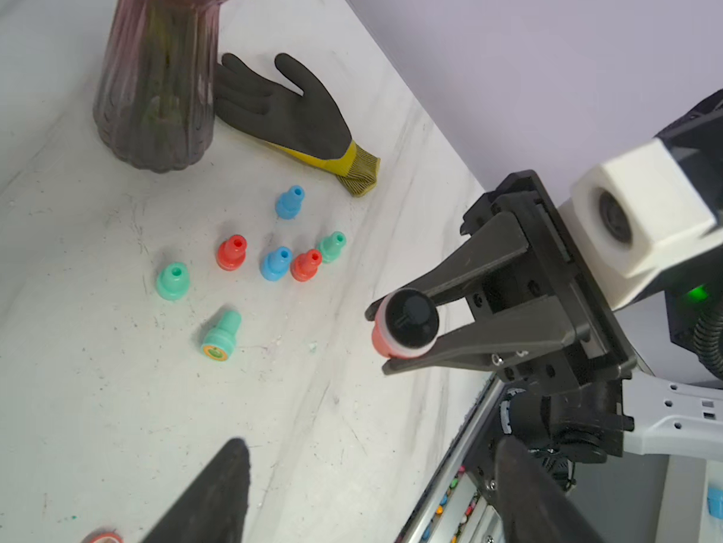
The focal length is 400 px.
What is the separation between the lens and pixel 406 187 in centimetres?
56.9

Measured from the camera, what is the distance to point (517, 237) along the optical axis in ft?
0.616

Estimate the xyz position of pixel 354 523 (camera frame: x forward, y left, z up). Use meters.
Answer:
(0.390, 0.005, -0.215)

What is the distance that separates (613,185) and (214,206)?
38.2 cm

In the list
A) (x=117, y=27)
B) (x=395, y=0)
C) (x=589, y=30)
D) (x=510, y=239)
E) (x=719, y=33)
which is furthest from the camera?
(x=395, y=0)

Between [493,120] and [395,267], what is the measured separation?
13.01 inches

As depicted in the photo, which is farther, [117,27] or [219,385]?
[219,385]

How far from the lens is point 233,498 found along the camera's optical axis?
0.085 meters

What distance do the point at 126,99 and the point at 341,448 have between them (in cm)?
35.0

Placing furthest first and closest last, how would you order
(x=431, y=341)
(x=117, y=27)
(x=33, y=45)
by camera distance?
(x=33, y=45) > (x=117, y=27) > (x=431, y=341)

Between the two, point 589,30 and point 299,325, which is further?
point 589,30

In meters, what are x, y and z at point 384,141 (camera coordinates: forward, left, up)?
(0.576, -0.034, 0.180)

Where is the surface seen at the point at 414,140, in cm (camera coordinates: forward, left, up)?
(61.1, -8.5, 19.4)

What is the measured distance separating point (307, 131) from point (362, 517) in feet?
1.297

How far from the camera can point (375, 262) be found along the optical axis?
49.9 cm

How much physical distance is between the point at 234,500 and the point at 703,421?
17.27 inches

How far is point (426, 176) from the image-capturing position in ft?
1.957

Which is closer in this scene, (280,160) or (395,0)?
(280,160)

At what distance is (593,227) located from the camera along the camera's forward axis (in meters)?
0.141

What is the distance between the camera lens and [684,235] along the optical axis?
11.0cm

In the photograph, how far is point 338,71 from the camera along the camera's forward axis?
57.7 centimetres

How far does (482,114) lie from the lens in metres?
0.665

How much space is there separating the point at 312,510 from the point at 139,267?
0.838 ft
